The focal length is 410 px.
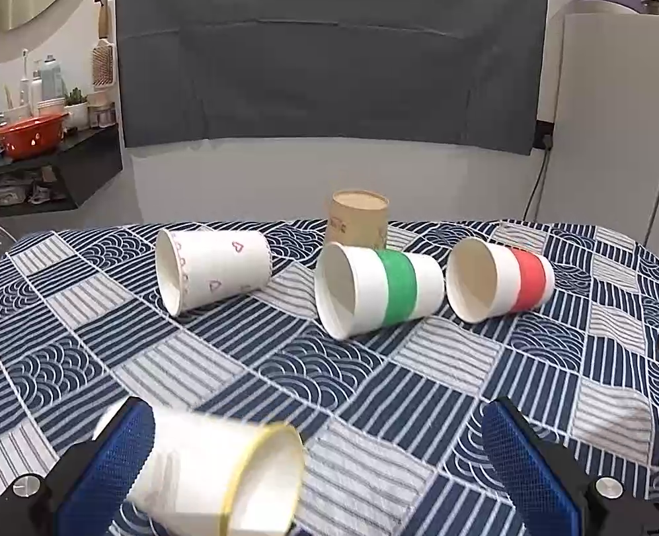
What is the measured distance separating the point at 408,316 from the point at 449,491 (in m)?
0.151

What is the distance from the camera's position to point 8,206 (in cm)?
73.8

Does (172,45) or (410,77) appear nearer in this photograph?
(172,45)

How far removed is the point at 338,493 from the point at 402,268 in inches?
6.88

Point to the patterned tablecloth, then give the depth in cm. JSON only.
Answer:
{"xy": [383, 385], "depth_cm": 27.9}

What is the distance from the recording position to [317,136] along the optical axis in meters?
1.025

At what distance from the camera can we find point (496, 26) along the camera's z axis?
910 millimetres

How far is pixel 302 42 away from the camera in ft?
2.957

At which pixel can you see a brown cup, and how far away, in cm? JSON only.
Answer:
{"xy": [357, 216], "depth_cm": 34.2}

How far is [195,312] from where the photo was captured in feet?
1.116

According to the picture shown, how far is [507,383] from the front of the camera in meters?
0.283

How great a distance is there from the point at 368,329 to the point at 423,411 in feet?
0.270

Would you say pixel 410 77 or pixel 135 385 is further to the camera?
pixel 410 77

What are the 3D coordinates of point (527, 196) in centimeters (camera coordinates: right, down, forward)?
(62.8, -23.2, 116.9)

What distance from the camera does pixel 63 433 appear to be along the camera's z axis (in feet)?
0.685

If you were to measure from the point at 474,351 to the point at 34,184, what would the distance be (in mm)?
961

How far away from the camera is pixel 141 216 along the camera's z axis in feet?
3.550

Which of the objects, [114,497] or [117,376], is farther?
[117,376]

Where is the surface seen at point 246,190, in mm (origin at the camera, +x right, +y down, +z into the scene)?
(-224, -211, 1081)
